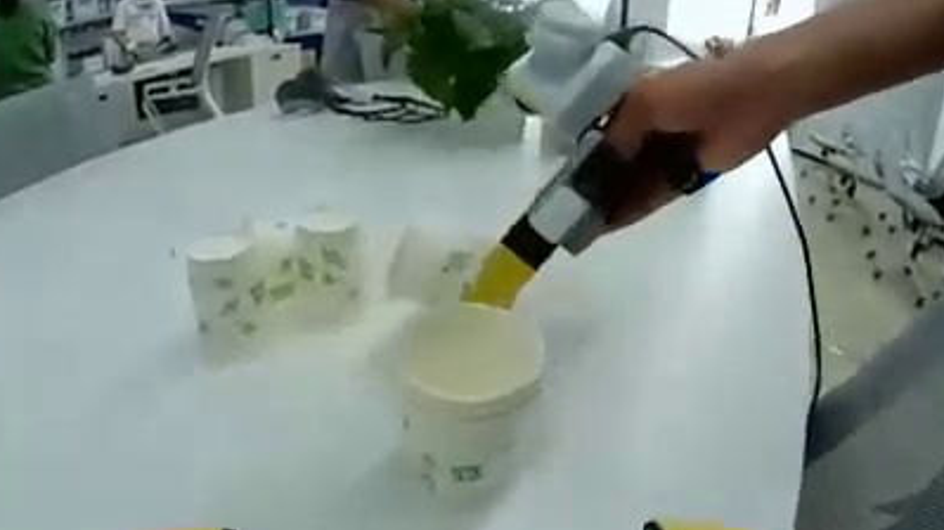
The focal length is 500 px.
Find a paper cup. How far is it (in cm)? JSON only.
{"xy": [472, 358], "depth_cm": 24.6}
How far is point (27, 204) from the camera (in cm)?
65.3
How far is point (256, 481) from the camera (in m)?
0.274
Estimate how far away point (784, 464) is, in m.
0.280
